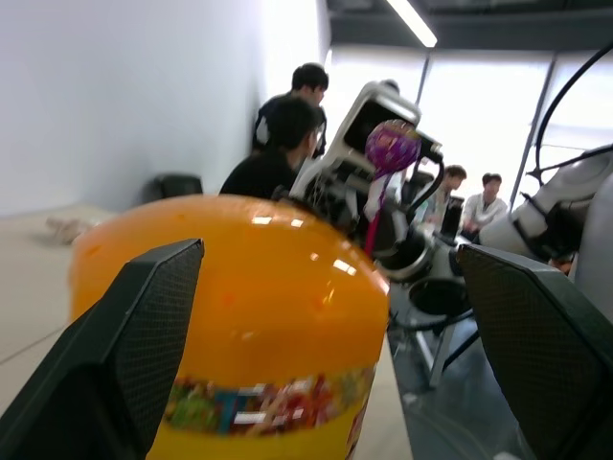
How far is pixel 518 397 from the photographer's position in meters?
0.075

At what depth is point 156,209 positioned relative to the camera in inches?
6.01

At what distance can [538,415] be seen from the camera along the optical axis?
0.227 feet

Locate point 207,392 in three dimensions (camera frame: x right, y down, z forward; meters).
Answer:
(-0.032, 0.052, 0.122)

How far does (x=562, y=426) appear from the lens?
0.064 m

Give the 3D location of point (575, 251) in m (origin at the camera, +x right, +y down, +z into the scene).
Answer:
(0.254, 0.019, 0.352)

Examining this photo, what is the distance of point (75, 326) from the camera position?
0.062 meters

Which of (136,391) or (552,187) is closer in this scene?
(136,391)

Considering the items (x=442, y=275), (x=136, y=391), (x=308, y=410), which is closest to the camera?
(x=136, y=391)

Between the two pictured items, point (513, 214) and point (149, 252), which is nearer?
point (149, 252)

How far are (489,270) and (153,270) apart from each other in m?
0.074

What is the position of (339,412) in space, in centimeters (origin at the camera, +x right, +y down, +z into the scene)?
(1.3, 7.0, 14.5)

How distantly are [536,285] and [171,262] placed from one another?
0.073 m

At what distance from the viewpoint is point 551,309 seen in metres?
0.067

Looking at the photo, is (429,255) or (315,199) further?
(429,255)

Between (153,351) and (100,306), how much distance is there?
0.043 ft

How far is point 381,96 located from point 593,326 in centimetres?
22.2

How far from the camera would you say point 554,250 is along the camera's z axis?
36.4 centimetres

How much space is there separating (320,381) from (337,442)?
0.120 ft

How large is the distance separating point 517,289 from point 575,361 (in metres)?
0.018

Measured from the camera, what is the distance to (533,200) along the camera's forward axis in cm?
38.1

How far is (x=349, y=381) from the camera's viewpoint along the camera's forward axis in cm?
14.2

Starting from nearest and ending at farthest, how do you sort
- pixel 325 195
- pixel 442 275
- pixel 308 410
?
pixel 308 410, pixel 325 195, pixel 442 275
